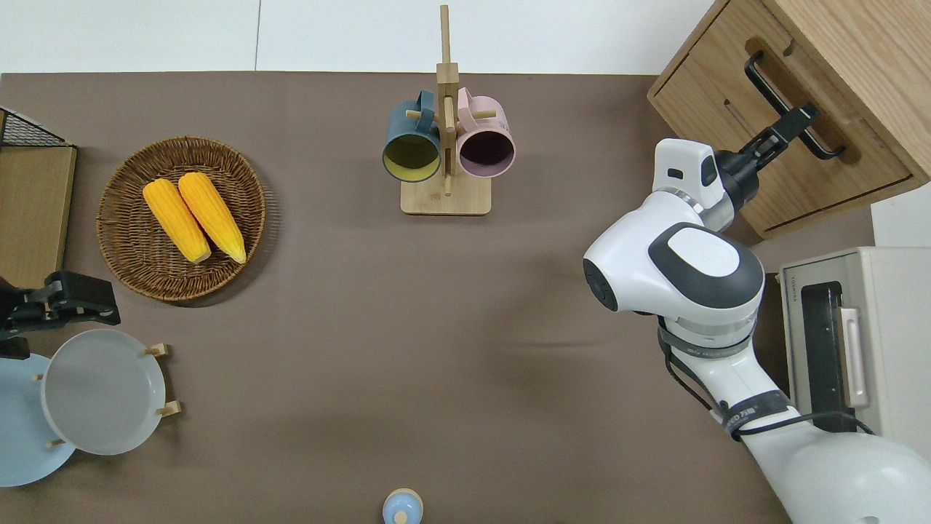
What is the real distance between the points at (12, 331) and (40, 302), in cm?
3.2
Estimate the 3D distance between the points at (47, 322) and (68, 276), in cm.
4.9
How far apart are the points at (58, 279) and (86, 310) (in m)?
0.057
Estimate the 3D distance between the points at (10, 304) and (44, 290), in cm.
2.6
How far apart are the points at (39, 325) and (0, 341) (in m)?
0.085
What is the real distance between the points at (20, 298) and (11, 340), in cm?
12.2
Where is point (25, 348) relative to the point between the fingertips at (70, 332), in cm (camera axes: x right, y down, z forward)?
-3.8, 1.6, -0.8
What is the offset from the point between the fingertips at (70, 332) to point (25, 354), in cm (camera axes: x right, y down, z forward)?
-3.6, 2.0, -1.2
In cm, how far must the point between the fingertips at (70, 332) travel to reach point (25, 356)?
4.3
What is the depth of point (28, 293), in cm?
42.8
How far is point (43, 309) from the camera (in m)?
0.435
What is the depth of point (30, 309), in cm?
42.4
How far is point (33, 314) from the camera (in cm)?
43.1
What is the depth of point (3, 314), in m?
0.400
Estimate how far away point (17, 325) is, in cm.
42.8
